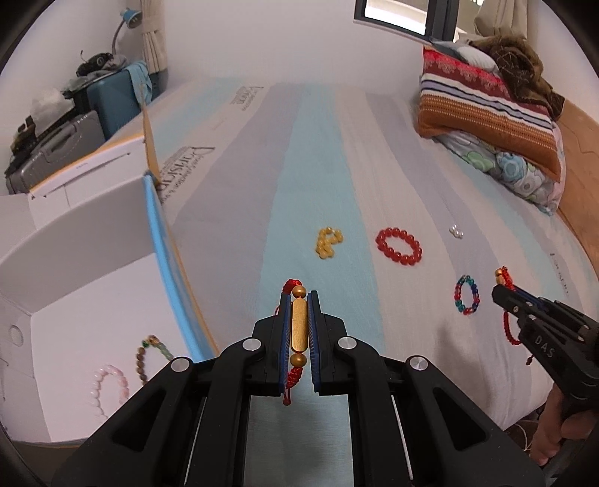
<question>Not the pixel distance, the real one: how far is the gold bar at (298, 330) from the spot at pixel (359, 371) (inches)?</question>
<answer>1.8 inches</answer>
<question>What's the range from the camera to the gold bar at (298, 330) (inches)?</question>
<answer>4.1 inches</answer>
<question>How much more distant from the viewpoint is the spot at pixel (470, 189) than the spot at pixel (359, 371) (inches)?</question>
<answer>18.0 inches</answer>
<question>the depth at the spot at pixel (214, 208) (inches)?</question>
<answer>13.8 inches</answer>
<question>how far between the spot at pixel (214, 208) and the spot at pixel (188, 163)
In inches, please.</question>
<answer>7.7 inches</answer>
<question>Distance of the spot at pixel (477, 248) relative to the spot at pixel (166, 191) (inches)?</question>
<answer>24.0 inches</answer>
